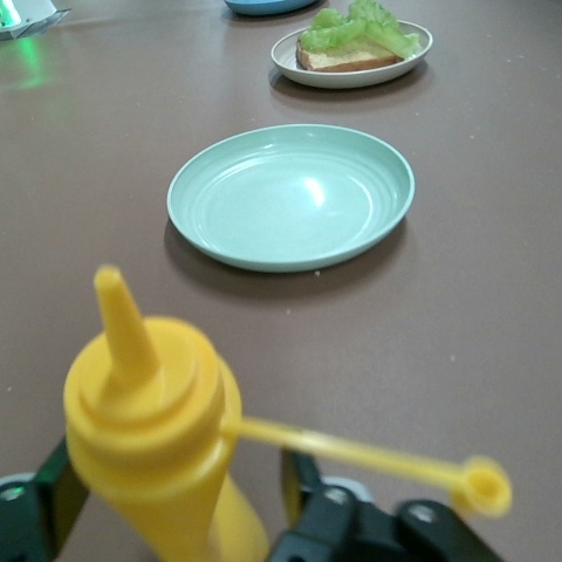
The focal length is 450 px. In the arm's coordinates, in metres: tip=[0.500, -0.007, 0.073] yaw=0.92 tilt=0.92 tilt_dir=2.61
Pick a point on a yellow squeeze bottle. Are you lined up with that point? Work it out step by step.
Yellow squeeze bottle: pixel (150, 395)
Spot straight below the gripper: (189, 447)
Error right in the picture ≈ 0.007 m (measured in the arm's xy plane; from this camera angle, the point appears left of the landing spot)
Error up in the picture ≈ -0.022 m (measured in the arm's xy plane; from this camera angle, the point appears above the landing spot)
Picture right, in the arm's axes = (cos(yaw), sin(yaw)) = (cos(0.92), sin(0.92)) = (0.606, 0.796)
Picture up, in the arm's axes = (-sin(yaw), cos(yaw)) = (-0.796, 0.606)
Move = error right × picture right + error up × picture up = 0.007 × (0.606, 0.796) + (-0.022) × (-0.796, 0.606) = (0.022, -0.008) m
New position = tip + move = (0.500, -0.007) + (0.022, -0.008) = (0.522, -0.015) m
Distance to move = √(0.022² + (-0.008)²) = 0.023 m
Lined up (within 0.02 m)? 0.023 ≥ 0.02, so no
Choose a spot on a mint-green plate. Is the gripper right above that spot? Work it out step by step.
Mint-green plate: pixel (288, 198)
Spot straight below the gripper: (189, 447)
Error right in the picture ≈ 0.062 m
Error up in the picture ≈ 0.252 m
Picture right, in the arm's axes = (cos(yaw), sin(yaw)) = (cos(0.92), sin(0.92)) = (0.606, 0.796)
Picture up, in the arm's axes = (-sin(yaw), cos(yaw)) = (-0.796, 0.606)
Move = error right × picture right + error up × picture up = 0.062 × (0.606, 0.796) + 0.252 × (-0.796, 0.606) = (-0.163, 0.202) m
New position = tip + move = (0.500, -0.007) + (-0.163, 0.202) = (0.337, 0.195) m
Distance to move = √((-0.163)² + 0.202²) = 0.260 m
Lined up (within 0.02 m)? 0.260 ≥ 0.02, so no
